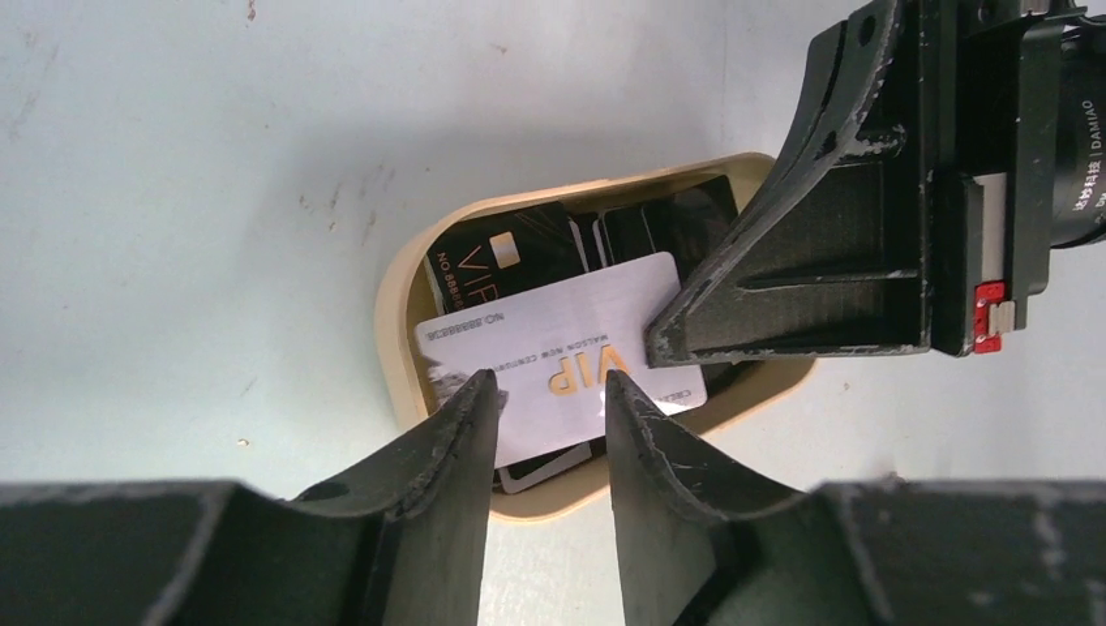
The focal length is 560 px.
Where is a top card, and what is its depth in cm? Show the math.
Location: (561, 359)
Edge pixels: (541, 287), (587, 441)
Apparent size = √((587 − 541)² + (441 − 287)²) = 161 px
Real size ≈ 5.2 cm
Depth = focal length × real size ÷ apparent size = 560 × 5.2 ÷ 161 = 18.1 cm
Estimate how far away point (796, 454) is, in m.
0.302
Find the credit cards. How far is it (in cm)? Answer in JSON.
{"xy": [502, 254], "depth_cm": 18.6}
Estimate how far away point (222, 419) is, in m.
0.169
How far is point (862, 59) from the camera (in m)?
0.155
